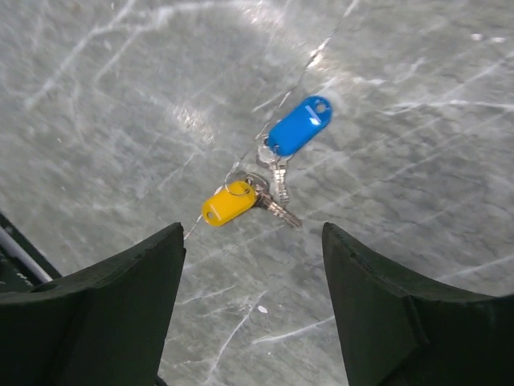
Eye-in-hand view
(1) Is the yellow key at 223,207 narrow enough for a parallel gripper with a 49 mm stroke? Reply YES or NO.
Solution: YES
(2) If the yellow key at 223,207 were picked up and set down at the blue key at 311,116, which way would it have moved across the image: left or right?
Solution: Right
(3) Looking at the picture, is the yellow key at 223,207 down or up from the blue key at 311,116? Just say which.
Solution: Down
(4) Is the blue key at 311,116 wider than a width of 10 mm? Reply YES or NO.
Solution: YES
